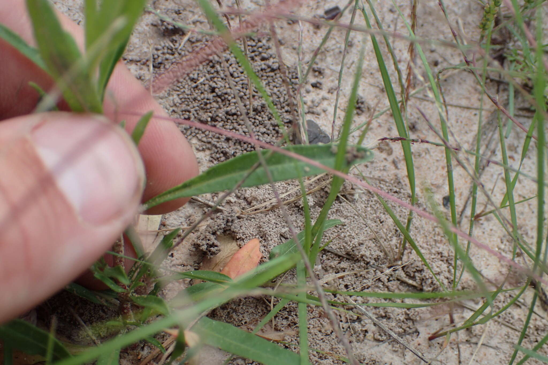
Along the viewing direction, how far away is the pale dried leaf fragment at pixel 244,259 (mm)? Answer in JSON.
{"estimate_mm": 118}
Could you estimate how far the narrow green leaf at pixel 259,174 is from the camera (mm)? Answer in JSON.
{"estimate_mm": 89}
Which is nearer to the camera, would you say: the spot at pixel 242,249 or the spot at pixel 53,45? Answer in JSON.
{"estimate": "spot at pixel 53,45"}
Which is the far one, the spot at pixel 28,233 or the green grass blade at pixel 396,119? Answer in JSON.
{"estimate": "green grass blade at pixel 396,119"}
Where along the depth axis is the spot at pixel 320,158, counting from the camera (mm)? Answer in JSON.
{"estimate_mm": 86}
